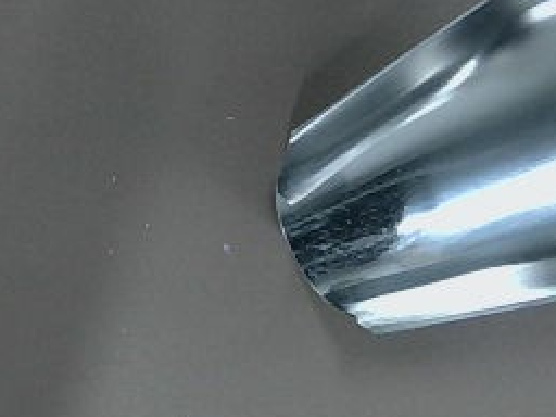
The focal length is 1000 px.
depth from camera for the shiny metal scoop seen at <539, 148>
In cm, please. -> About 32.2 centimetres from the camera.
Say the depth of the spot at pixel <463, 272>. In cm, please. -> Depth: 32.6 centimetres.
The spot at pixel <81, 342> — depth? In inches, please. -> 12.9 inches from the camera.
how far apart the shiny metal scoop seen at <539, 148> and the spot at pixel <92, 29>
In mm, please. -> Close to 149 millimetres.
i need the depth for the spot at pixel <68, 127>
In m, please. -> Somewhere near 0.328 metres.
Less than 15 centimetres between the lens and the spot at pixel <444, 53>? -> No
